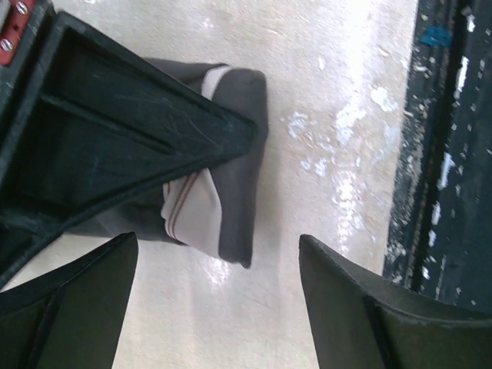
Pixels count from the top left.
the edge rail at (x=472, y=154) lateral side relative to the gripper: right
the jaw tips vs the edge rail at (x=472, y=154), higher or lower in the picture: lower
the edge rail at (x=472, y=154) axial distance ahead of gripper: 4.1 centimeters
